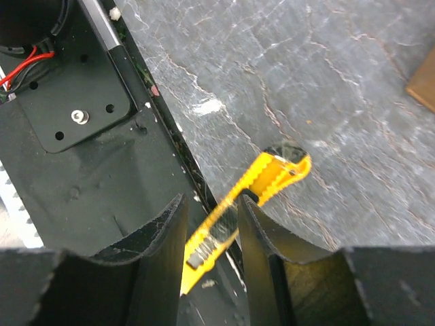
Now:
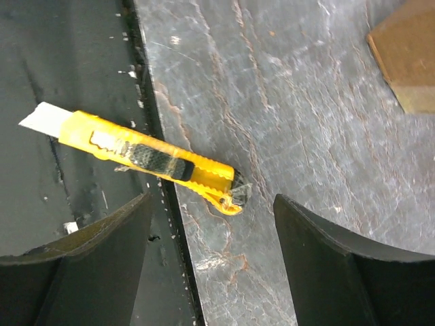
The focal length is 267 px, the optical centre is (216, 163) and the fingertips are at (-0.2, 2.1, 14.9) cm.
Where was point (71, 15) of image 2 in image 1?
[138, 168]
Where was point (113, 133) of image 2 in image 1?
[194, 245]
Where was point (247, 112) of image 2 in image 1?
[308, 199]
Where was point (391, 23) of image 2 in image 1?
[427, 75]
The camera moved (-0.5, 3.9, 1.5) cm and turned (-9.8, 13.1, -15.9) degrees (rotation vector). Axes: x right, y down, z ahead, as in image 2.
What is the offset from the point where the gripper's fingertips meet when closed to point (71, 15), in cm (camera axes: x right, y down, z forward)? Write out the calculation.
Same point in image 1: (138, 168)
Lens distortion: small
Corrected for the turn = (138, 168) rotated by (9.8, -13.1, 15.9) degrees = (73, 87)
Disparity in y = 87 - 15 = 72 px
Pixels from centre = 87 - 163 = -76 px
Depth = (focal length * move down - pixels from centre * move ahead) / disparity = (267 * 3.9 - (-76) * 1.5) / 72 = (1041.3 - (-114)) / 72 = 1155.3 / 72 = 16.0 cm
Right of the camera ~ -8.8 cm
Down from the camera ~ -9.0 cm
Offset = (right, down, depth) - fingertips = (-8.8, -9.0, 16.0) - (-0.2, 2.1, 14.9) = (-8.6, -11.1, 1.1) cm
Between the fingers? no
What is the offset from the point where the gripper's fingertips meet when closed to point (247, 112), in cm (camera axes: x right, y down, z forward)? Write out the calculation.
Same point in image 1: (308, 199)
Lens distortion: small
Corrected for the turn = (308, 199) rotated by (9.8, -13.1, 15.9) degrees = (237, 167)
Disparity in y = 167 - 112 = 55 px
Pixels from centre = 167 - 163 = 4 px
Depth = (focal length * move down - pixels from centre * move ahead) / disparity = (267 * 3.9 - 4 * 1.5) / 55 = (1041.3 - 6) / 55 = 1035.3 / 55 = 18.8 cm
Right of the camera = (x - centre x) * depth / focal length = (247 - 216) * 18.8 / 267 = 2.2 cm
Down from the camera = (y - centre y) * depth / focal length = (112 - 163) * 18.8 / 267 = -3.6 cm
Offset = (right, down, depth) - fingertips = (2.2, -3.6, 18.8) - (-0.2, 2.1, 14.9) = (2.4, -5.7, 3.9) cm
Between the fingers? no
